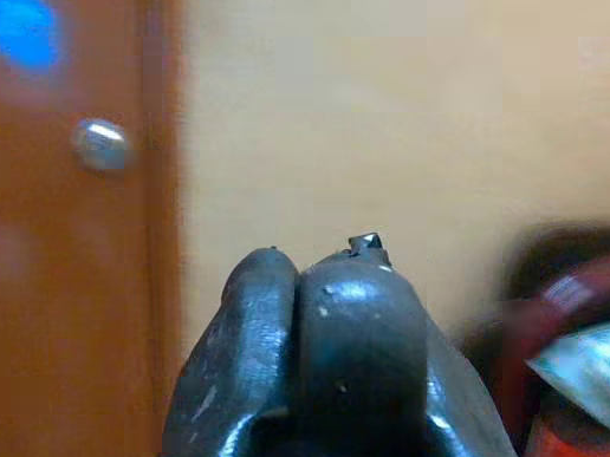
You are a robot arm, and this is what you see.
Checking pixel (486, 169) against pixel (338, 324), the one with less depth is pixel (338, 324).
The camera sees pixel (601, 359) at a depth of sixty-two centimetres.
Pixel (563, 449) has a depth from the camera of sixty-three centimetres.
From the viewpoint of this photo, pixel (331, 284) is six centimetres away.
